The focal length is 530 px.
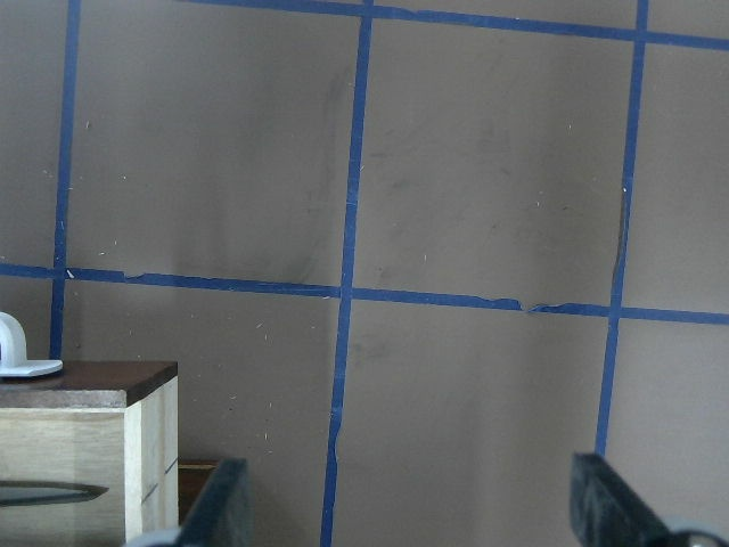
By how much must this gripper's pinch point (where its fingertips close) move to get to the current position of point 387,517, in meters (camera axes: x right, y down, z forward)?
(0.007, 0.159, 0.312)

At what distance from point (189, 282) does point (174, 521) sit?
19.5 cm

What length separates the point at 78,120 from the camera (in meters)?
0.441

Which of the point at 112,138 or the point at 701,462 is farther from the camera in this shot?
the point at 701,462

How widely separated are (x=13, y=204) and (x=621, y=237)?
0.522 meters

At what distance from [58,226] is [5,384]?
17.1 cm

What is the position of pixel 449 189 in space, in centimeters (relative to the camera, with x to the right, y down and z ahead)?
(7.2, -7.4, 45.5)

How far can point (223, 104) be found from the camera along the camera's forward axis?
1.457ft

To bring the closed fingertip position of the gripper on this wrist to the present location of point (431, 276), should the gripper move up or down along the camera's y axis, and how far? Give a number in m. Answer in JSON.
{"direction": "up", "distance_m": 0.057}

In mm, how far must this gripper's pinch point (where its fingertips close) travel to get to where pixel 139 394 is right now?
204

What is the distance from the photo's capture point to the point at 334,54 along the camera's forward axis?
444mm

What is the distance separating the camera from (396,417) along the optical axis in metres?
0.467

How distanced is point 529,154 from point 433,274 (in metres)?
0.132

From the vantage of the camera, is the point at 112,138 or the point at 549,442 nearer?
the point at 112,138

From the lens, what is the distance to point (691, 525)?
0.483 meters

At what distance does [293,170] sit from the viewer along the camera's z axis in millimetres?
450

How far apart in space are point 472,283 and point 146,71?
0.328 meters

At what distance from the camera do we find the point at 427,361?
1.524ft

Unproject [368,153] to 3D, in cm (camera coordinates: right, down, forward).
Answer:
(0.2, -10.4, 45.1)

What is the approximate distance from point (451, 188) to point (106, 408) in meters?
0.309

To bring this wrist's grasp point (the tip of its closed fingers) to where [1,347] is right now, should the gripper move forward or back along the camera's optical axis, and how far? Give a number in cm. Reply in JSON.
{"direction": "forward", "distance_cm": 17.3}

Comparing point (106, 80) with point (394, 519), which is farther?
point (394, 519)

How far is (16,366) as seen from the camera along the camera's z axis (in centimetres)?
33.5

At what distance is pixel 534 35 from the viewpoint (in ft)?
1.474

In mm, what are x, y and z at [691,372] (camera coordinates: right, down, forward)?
(293, 87, 474)
